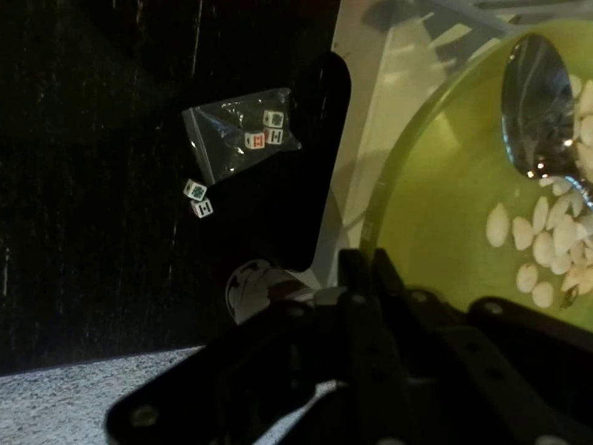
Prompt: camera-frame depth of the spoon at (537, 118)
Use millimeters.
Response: Approximately 194 mm

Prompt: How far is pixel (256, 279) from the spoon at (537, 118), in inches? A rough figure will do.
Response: Approximately 12 in

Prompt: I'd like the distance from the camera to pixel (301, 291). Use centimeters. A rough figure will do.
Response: Approximately 40 cm

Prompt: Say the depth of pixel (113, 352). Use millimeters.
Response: Approximately 484 mm

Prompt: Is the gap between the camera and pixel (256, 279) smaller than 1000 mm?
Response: Yep

